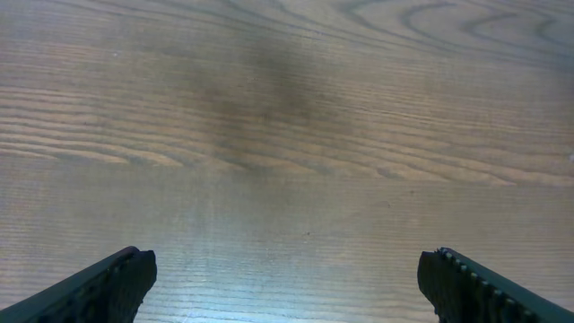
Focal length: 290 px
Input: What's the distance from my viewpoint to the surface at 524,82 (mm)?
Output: 447 mm
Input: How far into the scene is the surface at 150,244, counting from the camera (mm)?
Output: 317 mm
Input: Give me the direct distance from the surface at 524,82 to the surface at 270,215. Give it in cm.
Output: 44.2 cm
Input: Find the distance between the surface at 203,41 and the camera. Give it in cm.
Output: 37.9 cm
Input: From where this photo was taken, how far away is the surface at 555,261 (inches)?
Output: 15.3 in
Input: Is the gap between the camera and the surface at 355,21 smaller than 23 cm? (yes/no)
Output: no
